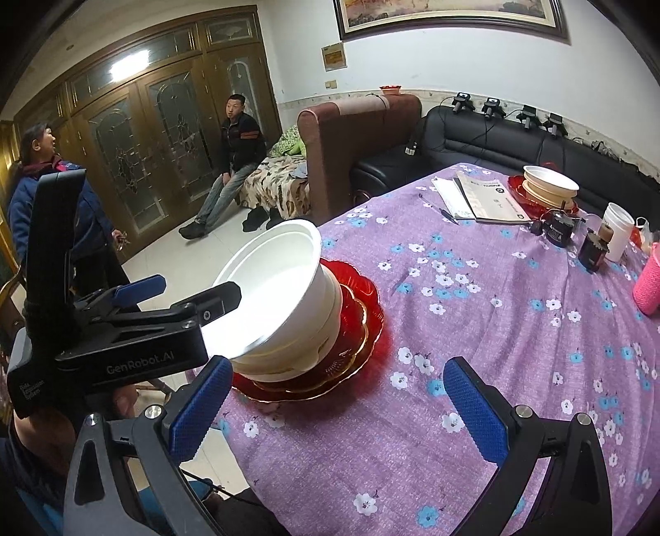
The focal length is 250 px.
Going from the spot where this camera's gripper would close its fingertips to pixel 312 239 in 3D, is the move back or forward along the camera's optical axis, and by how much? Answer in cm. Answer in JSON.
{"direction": "forward", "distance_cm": 8.8}

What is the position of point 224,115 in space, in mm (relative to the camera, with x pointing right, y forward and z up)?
(-1332, 2319, 2007)

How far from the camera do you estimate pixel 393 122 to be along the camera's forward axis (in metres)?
1.418

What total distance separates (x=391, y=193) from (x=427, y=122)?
1.308 m

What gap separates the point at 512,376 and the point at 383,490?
7.14 inches

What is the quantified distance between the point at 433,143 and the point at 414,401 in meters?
1.655

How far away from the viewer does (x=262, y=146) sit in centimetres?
227.0

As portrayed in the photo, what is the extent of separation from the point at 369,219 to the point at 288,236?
245mm

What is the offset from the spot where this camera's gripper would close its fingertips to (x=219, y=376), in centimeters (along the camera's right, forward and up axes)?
(-5.1, -3.4, -0.3)

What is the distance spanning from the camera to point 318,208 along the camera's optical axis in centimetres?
161.4

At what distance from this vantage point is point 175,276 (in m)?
1.829

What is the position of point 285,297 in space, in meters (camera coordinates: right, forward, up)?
(-0.049, 0.241, -0.013)

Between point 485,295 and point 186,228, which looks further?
point 186,228

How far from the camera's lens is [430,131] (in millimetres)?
1379

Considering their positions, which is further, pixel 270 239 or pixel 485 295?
pixel 485 295

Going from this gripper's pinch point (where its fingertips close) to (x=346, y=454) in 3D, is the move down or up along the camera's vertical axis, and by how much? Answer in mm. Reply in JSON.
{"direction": "down", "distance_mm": 120}

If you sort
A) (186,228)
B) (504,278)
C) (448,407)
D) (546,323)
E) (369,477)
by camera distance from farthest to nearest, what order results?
(186,228) > (504,278) > (546,323) > (448,407) > (369,477)

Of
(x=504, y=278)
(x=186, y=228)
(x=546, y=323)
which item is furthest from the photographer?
(x=186, y=228)

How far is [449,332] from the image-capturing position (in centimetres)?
28.0

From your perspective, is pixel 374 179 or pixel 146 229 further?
pixel 146 229

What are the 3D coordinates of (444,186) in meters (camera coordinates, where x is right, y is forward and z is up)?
(0.261, 0.544, 0.237)

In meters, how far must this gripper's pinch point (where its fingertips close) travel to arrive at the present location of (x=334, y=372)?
0.112

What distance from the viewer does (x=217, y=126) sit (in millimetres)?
2341

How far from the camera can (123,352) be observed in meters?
0.083

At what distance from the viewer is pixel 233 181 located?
213.2 cm

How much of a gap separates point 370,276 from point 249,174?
2275 millimetres

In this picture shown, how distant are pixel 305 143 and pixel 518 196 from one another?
47.87 inches
